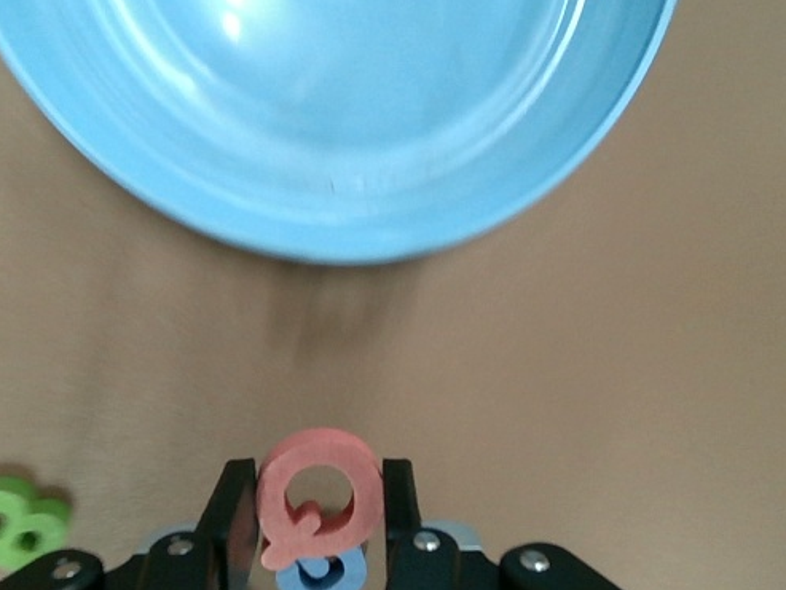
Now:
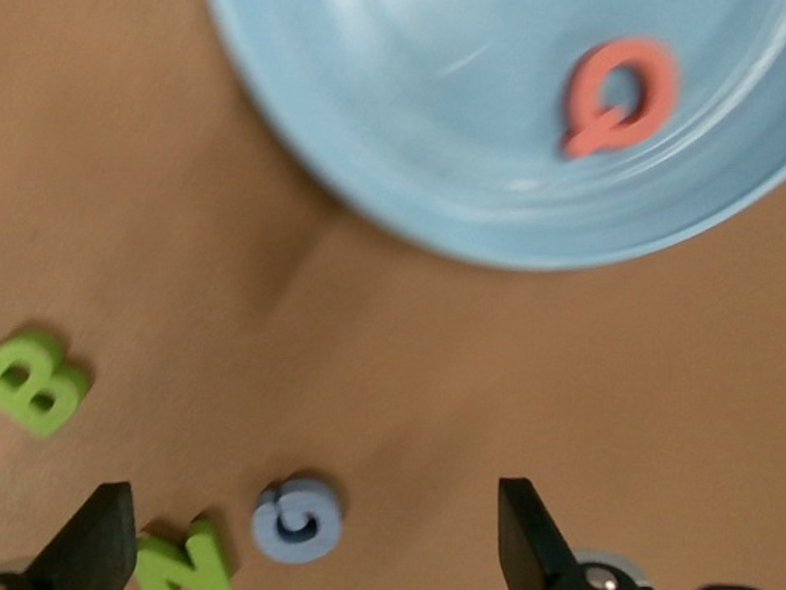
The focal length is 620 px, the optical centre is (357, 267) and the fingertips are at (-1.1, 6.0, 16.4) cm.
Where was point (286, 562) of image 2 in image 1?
out of view
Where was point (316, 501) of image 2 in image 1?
[331, 541]
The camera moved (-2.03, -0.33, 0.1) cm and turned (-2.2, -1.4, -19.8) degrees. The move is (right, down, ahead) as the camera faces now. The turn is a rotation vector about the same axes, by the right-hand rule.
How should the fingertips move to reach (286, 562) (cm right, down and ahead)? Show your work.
Match in image 1: out of view, so can't triangulate
Estimated depth ≈ 22.5 cm
Right of the camera = (x - centre x) · depth / focal length = (286 - 357) · 22.5 / 620 = -2.6 cm
Down from the camera = (y - centre y) · depth / focal length = (562 - 267) · 22.5 / 620 = 10.7 cm
Offset = (right, down, depth) - fingertips = (-2.6, 10.7, 22.5) - (-1.1, 6.0, 16.4) = (-1.5, 4.7, 6.1) cm
Between the fingers? no
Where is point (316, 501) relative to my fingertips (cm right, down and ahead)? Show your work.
Match in image 1: (331, 541)
Lens distortion: small
Without the rotation = (331, 541) rotated by (2.2, 1.4, 19.8) degrees = (261, 491)
Disparity in x = 261 - 316 = -55 px
Pixels from centre = 261 - 357 = -96 px
Depth = (focal length · move right - pixels from centre · move ahead) / disparity = (620 · (-2.03) - (-96) · 0.1) / (-55) = (-1258.6 - (-9.6)) / (-55) = -1249 / (-55) = 22.7 cm
Right of the camera = (x - centre x) · depth / focal length = (316 - 357) · 22.7 / 620 = -1.5 cm
Down from the camera = (y - centre y) · depth / focal length = (501 - 267) · 22.7 / 620 = 8.6 cm
Offset = (right, down, depth) - fingertips = (-1.5, 8.6, 22.7) - (-1.1, 6.0, 16.4) = (-0.4, 2.6, 6.3) cm
Between the fingers? no
